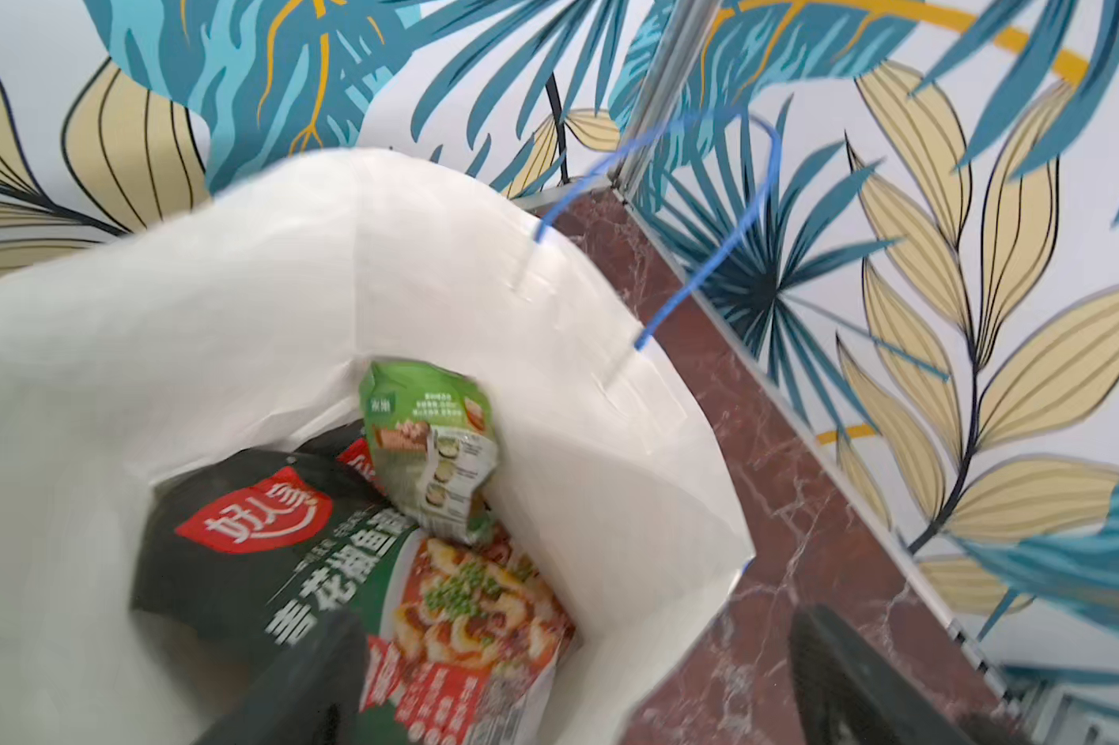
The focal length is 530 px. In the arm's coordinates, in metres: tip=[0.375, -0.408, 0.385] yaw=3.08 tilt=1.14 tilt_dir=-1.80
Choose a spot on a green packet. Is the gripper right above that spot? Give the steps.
Green packet: at (427, 409)
Spot straight below the gripper: (423, 710)
Gap right in the image ≈ -0.024 m
Gap up in the image ≈ 0.169 m
Image right, in the arm's axes = (cos(yaw), sin(yaw)) = (cos(3.08), sin(3.08)) = (-0.998, 0.062)
Image up, in the arm's axes = (-sin(yaw), cos(yaw)) = (-0.062, -0.998)
Move = gap right · image right + gap up · image up = -0.024 · (-0.998, 0.062) + 0.169 · (-0.062, -0.998) = (0.013, -0.170) m
Goal = tip + move = (0.375, -0.408) + (0.013, -0.170) = (0.388, -0.578) m
Distance to move = √(0.013² + (-0.170)²) = 0.170 m
Lined up (within 0.02 m)? 0.170 ≥ 0.02, so no
